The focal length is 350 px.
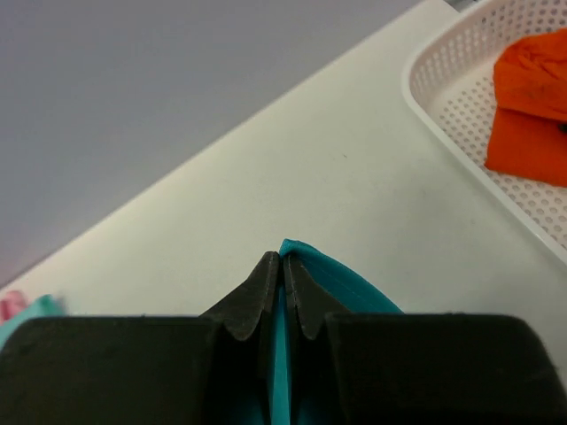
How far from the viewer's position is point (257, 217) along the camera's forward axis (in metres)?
0.535

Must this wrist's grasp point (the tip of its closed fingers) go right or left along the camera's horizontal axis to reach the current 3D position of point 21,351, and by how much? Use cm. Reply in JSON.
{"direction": "left", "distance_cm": 2.1}

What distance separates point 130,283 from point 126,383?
62.0cm

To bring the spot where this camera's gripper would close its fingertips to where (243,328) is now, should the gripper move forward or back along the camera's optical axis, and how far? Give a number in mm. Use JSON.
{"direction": "back", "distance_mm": 79}

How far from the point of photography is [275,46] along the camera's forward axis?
0.518m

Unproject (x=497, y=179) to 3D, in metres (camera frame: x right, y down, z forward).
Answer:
(0.258, -0.038, 0.413)

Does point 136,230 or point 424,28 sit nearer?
point 424,28

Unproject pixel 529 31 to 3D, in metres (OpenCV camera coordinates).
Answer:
(0.319, -0.232, 0.444)

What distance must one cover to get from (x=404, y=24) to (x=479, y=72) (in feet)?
0.521

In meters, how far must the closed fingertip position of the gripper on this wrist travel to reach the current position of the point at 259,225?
0.380

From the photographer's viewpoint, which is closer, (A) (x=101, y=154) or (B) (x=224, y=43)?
(B) (x=224, y=43)

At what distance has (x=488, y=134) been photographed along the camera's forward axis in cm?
43.7

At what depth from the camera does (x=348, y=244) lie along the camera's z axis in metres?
0.461

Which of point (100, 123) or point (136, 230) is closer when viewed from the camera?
point (100, 123)

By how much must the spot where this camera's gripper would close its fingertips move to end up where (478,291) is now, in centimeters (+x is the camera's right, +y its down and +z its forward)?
(22.1, 7.0, 23.2)

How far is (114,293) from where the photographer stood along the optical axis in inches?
23.47

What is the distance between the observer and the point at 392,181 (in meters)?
0.469

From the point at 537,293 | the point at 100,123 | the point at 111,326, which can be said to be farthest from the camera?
the point at 100,123

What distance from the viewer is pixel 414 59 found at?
1.372 ft

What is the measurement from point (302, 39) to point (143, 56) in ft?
0.762

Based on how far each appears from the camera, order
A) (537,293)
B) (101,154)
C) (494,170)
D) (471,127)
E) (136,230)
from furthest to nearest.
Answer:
1. (136,230)
2. (101,154)
3. (471,127)
4. (494,170)
5. (537,293)

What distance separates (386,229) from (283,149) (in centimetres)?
21.3

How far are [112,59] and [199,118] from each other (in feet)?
0.524

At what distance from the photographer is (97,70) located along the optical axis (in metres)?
0.440

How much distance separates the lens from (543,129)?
391mm

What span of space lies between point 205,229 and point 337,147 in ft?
0.812

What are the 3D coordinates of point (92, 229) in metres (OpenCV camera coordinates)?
(-0.370, 0.036, 0.678)
